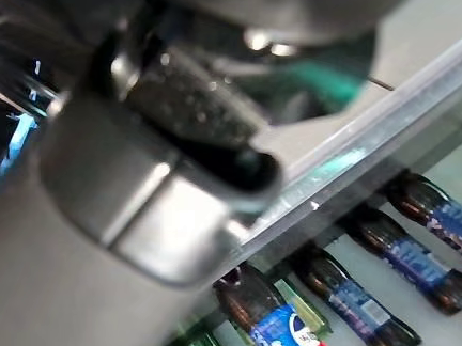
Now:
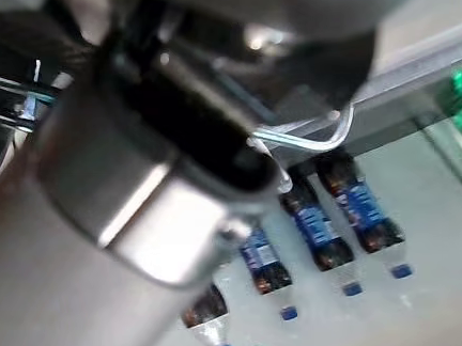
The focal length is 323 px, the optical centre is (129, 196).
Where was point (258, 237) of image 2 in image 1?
[356, 293]
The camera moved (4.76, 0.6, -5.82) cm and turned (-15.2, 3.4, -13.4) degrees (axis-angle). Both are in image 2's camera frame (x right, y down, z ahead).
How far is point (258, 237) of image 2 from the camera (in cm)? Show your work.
In image 1: (356, 293)
Lens distortion: small
Corrected for the turn = (356, 293) rotated by (15.2, -3.4, 13.4) degrees = (300, 246)
Parallax in x = 300 − 258 = 42 px
Pixels from centre = 300 − 129 = 171 px
Depth = (focal length × move right − pixels from centre × move ahead) ÷ parallax = (323 × 4.76 − 171 × (-5.82)) ÷ 42 = (1537.48 − (-995.22)) ÷ 42 = 2532.7 ÷ 42 = 60.3 cm
